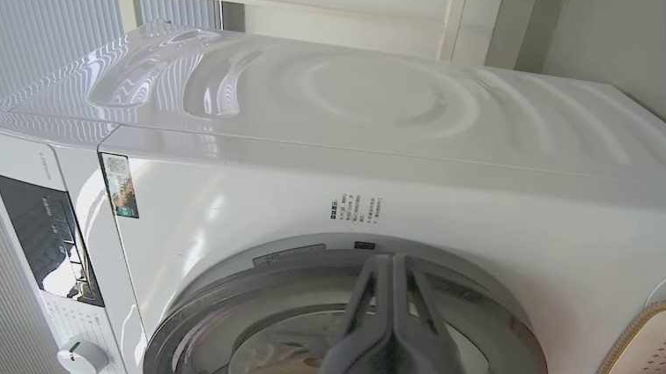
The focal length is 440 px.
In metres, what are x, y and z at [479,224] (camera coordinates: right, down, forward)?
(0.147, 0.038, 0.424)

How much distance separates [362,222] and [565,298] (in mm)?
256

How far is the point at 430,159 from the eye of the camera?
1.505 feet

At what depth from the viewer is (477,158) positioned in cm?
47.4

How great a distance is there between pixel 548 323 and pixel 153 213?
45.4cm

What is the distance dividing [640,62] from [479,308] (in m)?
0.63

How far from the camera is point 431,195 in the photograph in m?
0.41

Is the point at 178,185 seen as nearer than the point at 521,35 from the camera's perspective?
Yes

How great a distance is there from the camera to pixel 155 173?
0.42 m

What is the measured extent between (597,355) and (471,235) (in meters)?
0.27

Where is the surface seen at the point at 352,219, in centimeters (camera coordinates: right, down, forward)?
(2.0, 3.3, 42.8)

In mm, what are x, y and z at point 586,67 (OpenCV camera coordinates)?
(560, -267, 934)

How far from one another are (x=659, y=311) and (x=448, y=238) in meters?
0.26

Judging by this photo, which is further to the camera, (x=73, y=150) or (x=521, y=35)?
(x=521, y=35)

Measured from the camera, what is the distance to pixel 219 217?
44.2 centimetres

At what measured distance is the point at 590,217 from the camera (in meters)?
0.41

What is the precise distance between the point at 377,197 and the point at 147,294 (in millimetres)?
274

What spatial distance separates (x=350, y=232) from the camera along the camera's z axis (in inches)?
17.22

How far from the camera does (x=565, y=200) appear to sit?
1.347ft

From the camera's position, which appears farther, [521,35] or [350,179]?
[521,35]

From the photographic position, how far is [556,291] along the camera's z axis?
46.0 cm
